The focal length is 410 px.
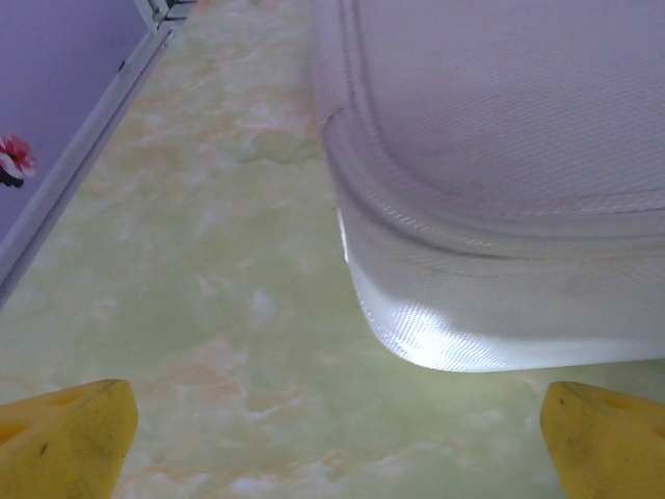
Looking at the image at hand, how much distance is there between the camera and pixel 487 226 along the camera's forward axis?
0.270ft

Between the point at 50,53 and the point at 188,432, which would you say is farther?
the point at 50,53

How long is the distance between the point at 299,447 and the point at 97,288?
12.7 cm

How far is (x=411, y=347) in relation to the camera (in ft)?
0.467

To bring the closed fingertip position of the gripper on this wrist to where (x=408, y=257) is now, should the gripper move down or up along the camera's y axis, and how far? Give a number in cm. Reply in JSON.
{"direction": "up", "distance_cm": 2.8}

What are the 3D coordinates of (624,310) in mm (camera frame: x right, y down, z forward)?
(75, 16, 103)

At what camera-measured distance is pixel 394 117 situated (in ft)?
0.333

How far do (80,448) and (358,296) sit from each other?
0.106 meters

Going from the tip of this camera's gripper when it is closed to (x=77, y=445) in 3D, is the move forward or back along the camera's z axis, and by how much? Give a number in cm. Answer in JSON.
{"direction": "back", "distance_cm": 2.0}

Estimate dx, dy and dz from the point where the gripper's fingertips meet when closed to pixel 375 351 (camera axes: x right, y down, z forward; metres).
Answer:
(0.016, 0.011, 0.067)

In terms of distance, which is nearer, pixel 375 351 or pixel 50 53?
pixel 375 351

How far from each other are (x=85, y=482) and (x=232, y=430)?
8.0 centimetres

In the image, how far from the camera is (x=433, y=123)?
0.320 feet

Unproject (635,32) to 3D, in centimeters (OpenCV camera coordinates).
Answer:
(7.7, -5.5, 10.3)

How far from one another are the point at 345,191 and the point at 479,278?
0.124ft

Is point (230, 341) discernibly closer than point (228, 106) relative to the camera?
Yes

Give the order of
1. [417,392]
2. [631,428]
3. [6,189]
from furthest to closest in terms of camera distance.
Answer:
[6,189] → [417,392] → [631,428]

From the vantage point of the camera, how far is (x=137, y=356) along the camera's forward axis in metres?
0.176

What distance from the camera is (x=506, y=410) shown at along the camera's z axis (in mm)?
144

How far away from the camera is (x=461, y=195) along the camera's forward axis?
8.5 cm

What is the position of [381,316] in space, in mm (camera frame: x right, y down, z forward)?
(17, 23, 138)

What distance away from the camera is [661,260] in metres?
0.084

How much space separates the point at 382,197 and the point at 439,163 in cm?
1.4

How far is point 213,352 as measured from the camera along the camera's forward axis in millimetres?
172

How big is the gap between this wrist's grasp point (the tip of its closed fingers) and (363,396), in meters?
0.065

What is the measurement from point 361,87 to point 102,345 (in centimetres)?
15.7

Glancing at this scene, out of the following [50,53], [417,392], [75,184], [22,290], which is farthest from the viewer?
[50,53]
